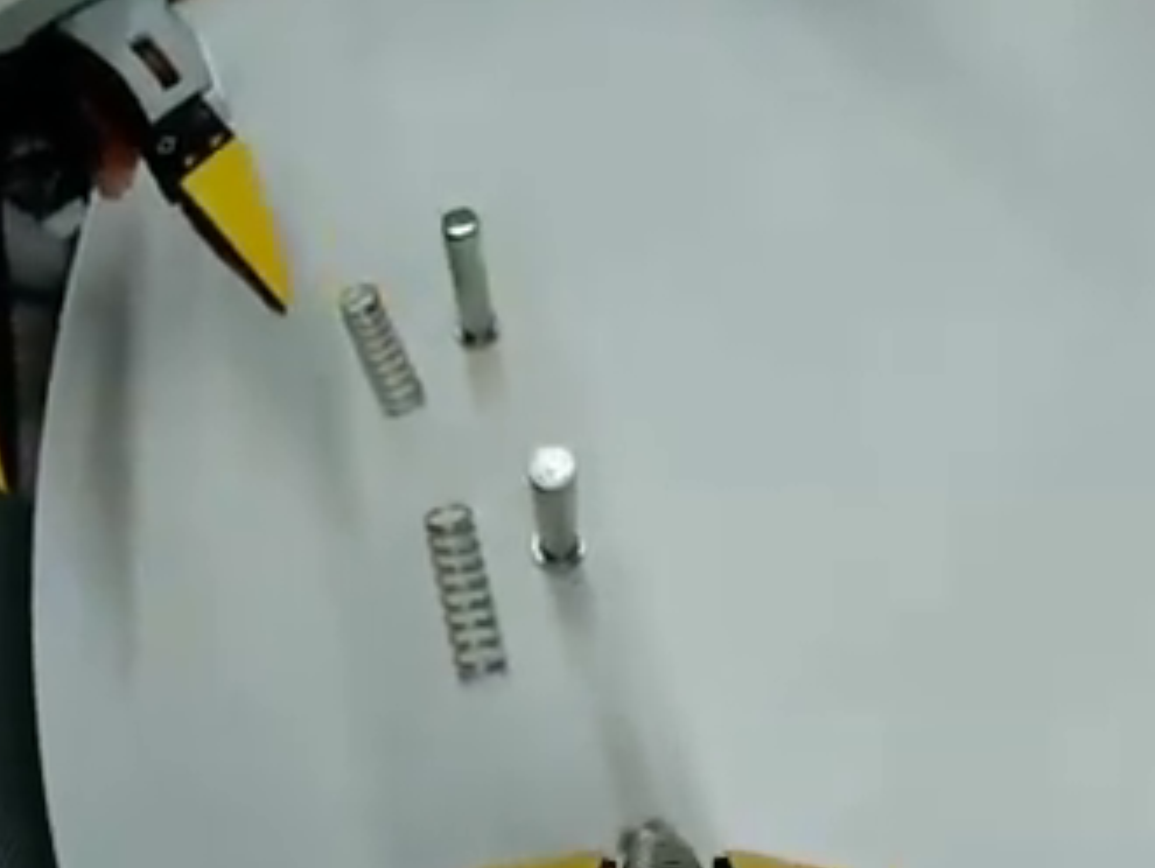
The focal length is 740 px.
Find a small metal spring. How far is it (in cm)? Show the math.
Position in the image: (456, 551)
Opposite edges: (443, 505), (483, 672)
Apparent size = √((483 - 443)² + (672 - 505)²) = 172 px
Real size ≈ 5.4 cm
Depth = focal length × real size / apparent size = 740 × 5.4 / 172 = 23.2 cm
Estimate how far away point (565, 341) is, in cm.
25.7
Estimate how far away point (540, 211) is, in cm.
28.0
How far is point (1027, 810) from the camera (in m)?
0.21
